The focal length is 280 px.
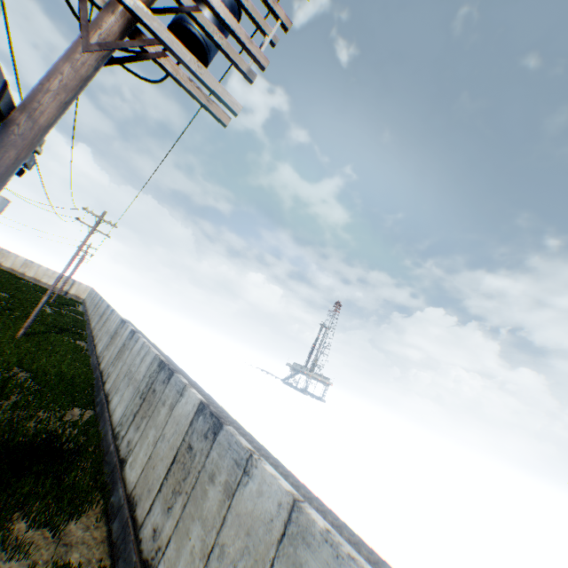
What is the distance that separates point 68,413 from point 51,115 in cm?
1393

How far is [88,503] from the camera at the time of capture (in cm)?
729

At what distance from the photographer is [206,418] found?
20.8 feet

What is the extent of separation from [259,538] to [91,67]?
566cm

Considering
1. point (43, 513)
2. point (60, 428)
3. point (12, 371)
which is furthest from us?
point (12, 371)

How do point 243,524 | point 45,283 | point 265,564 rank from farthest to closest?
point 45,283 → point 243,524 → point 265,564

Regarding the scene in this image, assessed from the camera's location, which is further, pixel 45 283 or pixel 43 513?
pixel 45 283

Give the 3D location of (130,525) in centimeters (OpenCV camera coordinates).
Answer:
(-343, 543, 637)

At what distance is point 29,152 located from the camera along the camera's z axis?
205 cm

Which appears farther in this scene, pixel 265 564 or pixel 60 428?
pixel 60 428

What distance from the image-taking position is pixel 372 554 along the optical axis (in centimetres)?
1174

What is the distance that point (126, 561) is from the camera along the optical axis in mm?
5840

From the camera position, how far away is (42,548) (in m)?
5.89

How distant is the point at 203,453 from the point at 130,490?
318 cm

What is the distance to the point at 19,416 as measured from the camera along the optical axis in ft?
32.1

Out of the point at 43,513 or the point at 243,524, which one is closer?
the point at 243,524

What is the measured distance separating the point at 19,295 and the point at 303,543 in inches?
1637

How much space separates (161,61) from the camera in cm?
267

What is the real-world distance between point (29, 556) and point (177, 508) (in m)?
3.01

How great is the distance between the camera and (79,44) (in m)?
2.15

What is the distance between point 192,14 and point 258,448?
20.6 m

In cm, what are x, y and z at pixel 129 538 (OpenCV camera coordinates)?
(-337, 553, 617)

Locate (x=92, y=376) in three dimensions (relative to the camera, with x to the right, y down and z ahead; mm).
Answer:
(-10933, 5302, 16234)
